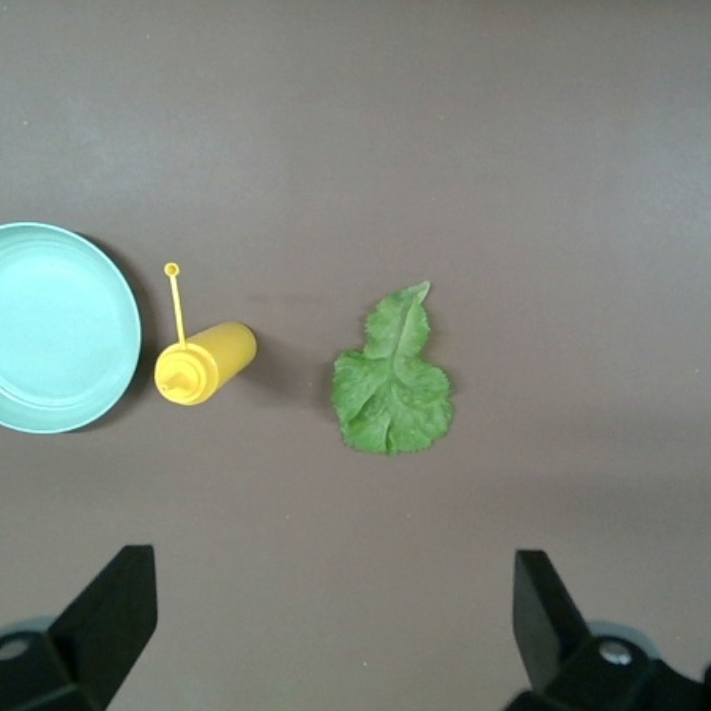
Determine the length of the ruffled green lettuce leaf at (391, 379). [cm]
14.1 centimeters
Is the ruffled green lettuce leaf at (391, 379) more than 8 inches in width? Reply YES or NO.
NO
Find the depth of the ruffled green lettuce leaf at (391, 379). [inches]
22.9 inches
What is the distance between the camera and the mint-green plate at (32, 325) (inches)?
23.0 inches
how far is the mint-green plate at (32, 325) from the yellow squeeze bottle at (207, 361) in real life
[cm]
25.1 centimeters
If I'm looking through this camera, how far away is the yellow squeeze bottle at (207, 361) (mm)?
449 millimeters
